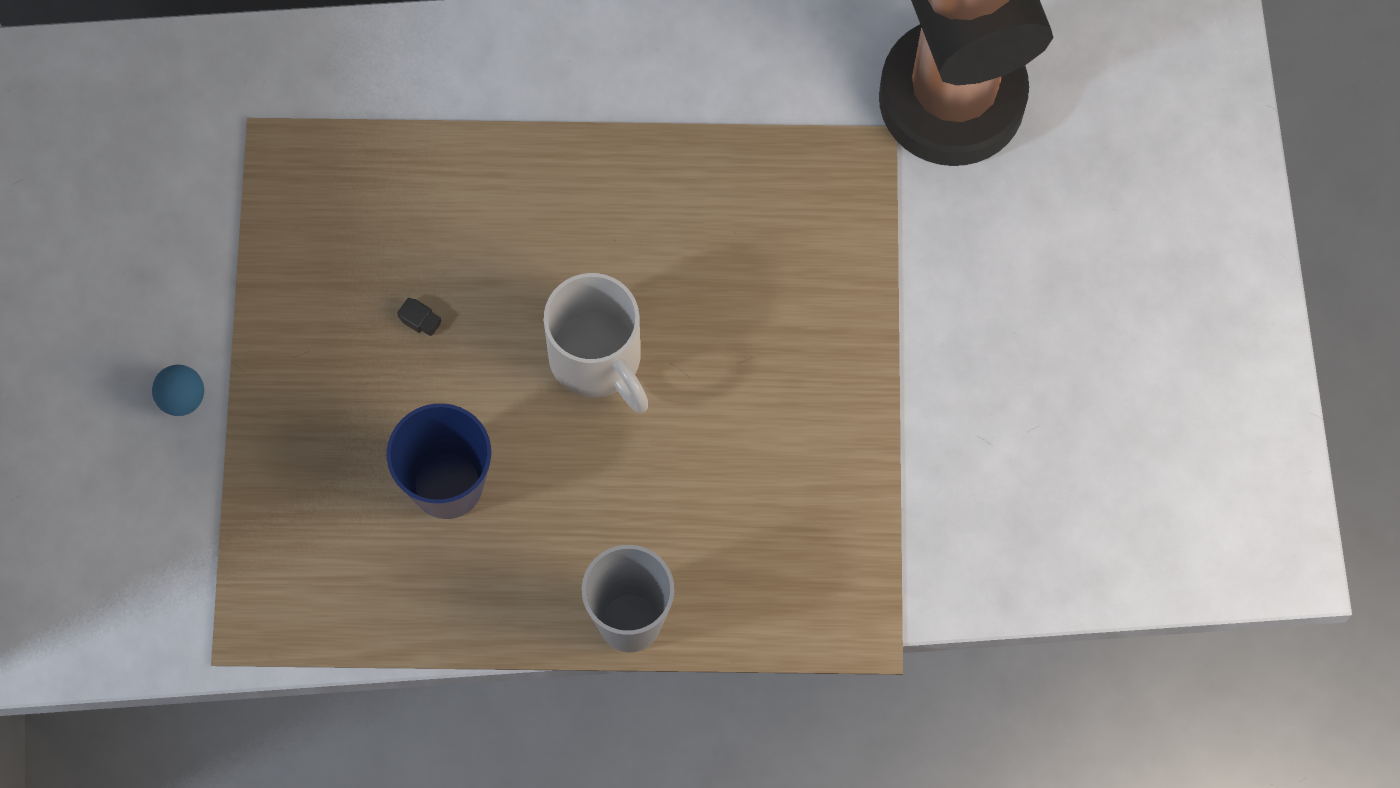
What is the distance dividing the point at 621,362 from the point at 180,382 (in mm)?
340

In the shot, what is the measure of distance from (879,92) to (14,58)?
2.294ft

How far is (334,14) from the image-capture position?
7.661 feet

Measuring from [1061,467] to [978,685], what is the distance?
0.604 meters

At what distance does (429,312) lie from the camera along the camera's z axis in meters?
2.238

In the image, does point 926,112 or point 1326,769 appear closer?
point 926,112

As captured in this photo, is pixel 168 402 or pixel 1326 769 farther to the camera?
pixel 1326 769

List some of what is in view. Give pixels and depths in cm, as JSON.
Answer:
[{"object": "mug", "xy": [595, 338], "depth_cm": 224.2}, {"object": "cup", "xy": [440, 459], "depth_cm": 221.0}]

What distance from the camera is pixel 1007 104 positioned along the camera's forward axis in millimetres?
2273

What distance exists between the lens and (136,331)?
224.8 centimetres

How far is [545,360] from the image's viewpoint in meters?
2.240

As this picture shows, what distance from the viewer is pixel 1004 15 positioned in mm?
2084

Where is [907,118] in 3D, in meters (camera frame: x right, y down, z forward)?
(0.164, -0.218, 2.269)

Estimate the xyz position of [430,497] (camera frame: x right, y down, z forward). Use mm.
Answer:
(-207, 79, 2200)

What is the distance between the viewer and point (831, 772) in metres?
2.751

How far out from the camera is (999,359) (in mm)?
2246

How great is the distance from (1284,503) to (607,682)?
31.74 inches
